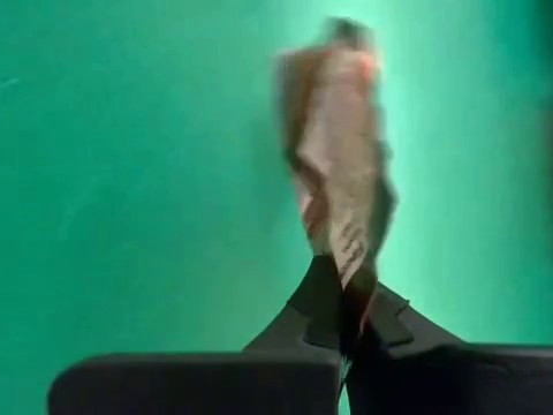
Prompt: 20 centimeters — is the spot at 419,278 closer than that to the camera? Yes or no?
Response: no

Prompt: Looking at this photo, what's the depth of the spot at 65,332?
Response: 24.5 centimeters

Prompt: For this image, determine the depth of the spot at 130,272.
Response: 24.1 centimeters

